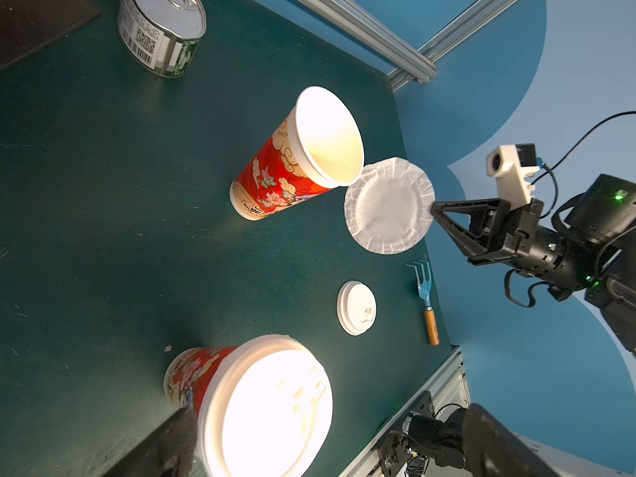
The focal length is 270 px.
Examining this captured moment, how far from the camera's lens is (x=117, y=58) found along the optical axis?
311mm

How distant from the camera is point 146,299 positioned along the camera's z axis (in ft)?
0.921

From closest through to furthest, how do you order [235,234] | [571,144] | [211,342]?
1. [211,342]
2. [235,234]
3. [571,144]

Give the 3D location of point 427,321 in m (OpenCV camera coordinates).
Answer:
(0.264, 0.188, 0.614)

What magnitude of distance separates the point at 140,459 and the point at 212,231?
29.0 centimetres

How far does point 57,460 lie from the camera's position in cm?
21.8

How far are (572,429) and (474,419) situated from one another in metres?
0.807

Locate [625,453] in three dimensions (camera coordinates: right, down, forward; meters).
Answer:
(0.650, 0.421, 0.500)

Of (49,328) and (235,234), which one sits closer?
(49,328)

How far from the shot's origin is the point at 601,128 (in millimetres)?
496

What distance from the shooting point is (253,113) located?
412mm

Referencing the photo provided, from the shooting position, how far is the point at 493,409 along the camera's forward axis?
2.211ft

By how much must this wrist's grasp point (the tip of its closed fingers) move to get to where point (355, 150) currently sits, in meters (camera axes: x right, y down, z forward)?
(0.035, -0.139, 0.184)

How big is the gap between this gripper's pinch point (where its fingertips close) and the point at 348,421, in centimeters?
40.2

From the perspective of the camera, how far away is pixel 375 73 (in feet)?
2.209

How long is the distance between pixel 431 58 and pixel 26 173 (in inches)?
31.10

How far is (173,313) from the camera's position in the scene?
11.55 inches

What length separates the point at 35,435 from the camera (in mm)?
214

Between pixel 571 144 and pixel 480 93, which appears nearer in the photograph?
pixel 571 144

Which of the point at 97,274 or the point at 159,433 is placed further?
the point at 97,274

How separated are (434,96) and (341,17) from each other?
342 mm

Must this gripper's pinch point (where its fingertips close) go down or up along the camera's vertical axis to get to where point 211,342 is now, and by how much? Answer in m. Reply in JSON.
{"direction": "down", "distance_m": 0.058}

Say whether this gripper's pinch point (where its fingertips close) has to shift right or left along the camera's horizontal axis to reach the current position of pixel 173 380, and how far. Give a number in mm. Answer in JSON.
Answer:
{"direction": "left", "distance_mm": 136}

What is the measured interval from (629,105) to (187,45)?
2.365ft

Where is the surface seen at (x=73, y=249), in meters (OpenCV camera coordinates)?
(-0.222, 0.010, 0.255)

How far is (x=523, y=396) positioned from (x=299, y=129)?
0.804m

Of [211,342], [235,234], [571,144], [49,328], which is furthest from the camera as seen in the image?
[571,144]
